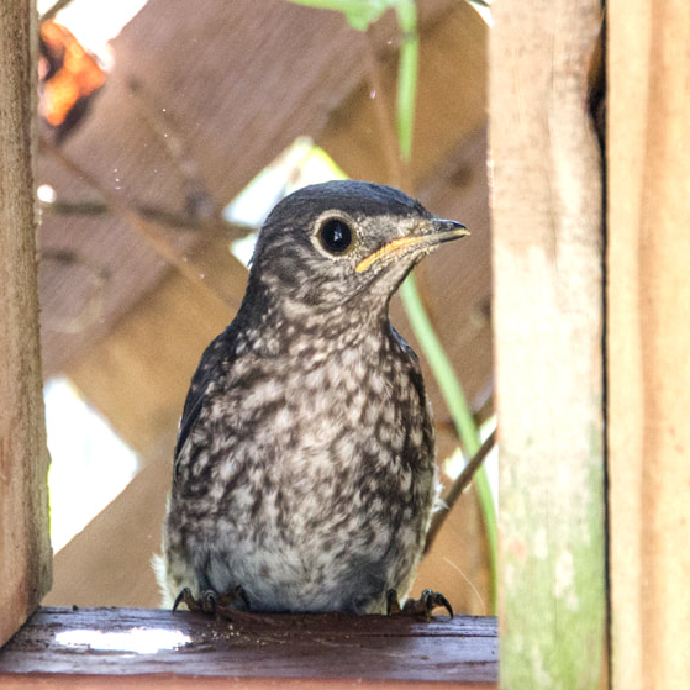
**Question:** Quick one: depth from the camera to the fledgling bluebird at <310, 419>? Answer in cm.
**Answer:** 51.2 centimetres

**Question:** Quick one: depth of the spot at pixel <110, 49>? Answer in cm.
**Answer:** 58.9 centimetres

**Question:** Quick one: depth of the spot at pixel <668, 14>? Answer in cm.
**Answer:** 34.9 centimetres

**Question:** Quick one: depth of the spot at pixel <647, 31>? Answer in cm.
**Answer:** 34.8 centimetres

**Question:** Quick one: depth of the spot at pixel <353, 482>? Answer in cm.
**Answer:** 51.5 centimetres

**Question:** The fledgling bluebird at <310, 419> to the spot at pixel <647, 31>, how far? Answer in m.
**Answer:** 0.187 metres

